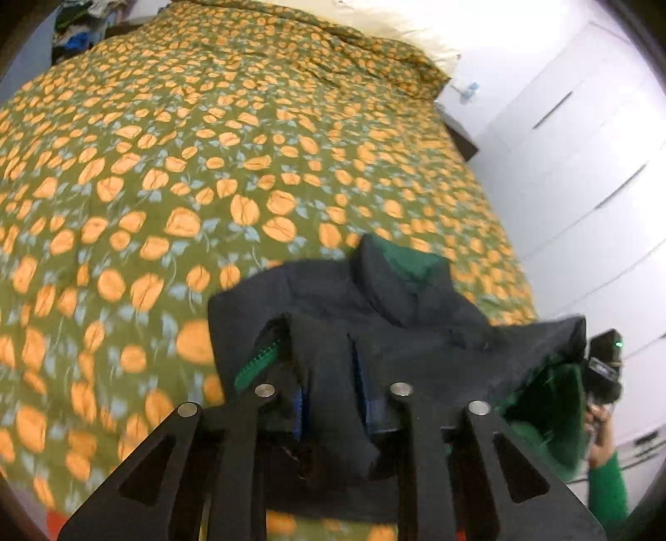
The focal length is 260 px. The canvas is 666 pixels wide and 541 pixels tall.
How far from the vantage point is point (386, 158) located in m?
0.597

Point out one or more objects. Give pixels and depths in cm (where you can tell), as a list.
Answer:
- green zipper [258, 362]
- black jacket [333, 300]: 31.4 cm
- green duvet [208, 167]: 34.7 cm

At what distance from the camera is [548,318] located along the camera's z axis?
39.64 inches

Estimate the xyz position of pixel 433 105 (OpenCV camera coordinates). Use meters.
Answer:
(0.623, -1.030, 1.206)

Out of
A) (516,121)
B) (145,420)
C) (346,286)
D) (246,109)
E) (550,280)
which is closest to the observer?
(145,420)

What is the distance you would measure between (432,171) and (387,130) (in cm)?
19.9

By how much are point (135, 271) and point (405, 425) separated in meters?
0.304

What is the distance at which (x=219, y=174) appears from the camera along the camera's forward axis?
0.350 m

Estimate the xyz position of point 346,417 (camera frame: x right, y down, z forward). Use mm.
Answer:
(5, 43, 71)

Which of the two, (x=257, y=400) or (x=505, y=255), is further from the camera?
(x=505, y=255)

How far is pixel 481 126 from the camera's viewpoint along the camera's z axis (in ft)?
5.258

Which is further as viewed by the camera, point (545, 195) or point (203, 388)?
point (545, 195)

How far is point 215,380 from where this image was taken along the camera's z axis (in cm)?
23.1

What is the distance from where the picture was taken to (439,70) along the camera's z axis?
3.418ft

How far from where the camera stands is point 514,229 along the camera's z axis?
1.336m

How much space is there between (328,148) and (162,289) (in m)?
0.439

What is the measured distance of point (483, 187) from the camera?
63.54 inches

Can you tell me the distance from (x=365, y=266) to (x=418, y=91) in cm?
138.8
